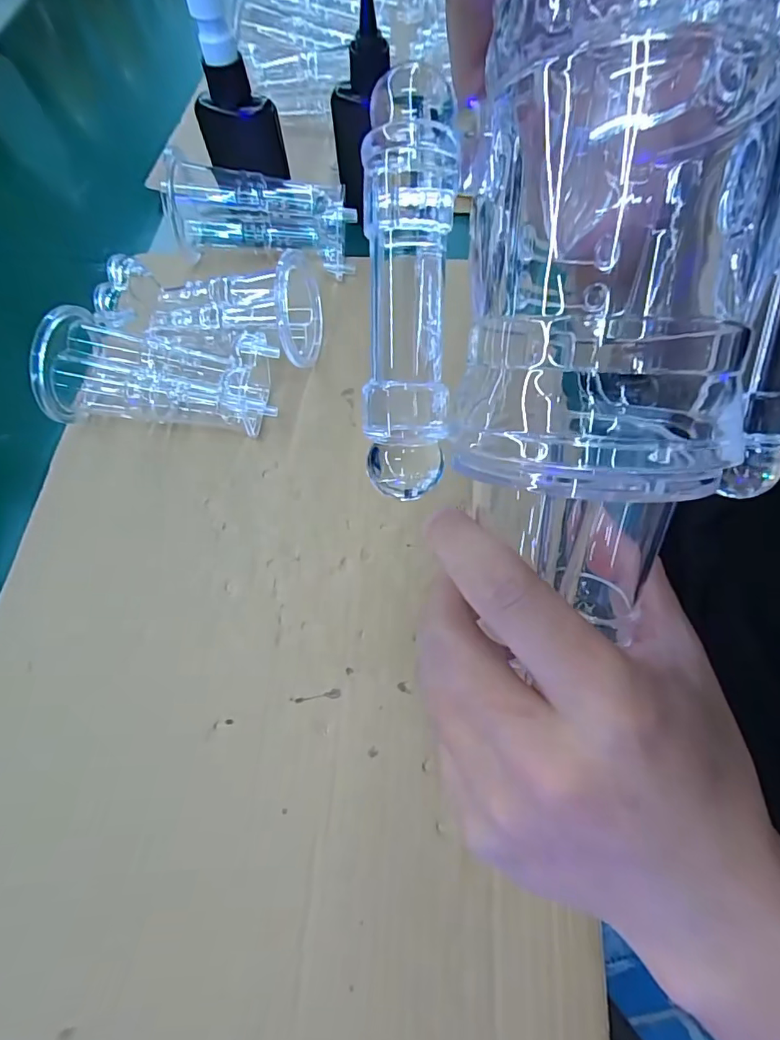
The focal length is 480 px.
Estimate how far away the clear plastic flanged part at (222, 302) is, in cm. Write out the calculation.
Opposite edges: (108, 264), (323, 316)
Real size ≈ 15.1 cm
Apparent size = √((323 - 108)² + (316 - 264)²) = 221 px
Distance = focal length · real size / apparent size = 480 · 15.1 / 221 = 32.8 cm
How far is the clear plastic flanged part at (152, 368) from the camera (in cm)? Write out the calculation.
Opposite edges: (29, 363), (270, 381)
Real size ≈ 15.5 cm
Apparent size = √((270 - 29)² + (381 - 363)²) = 242 px
Distance = focal length · real size / apparent size = 480 · 15.5 / 242 = 30.7 cm
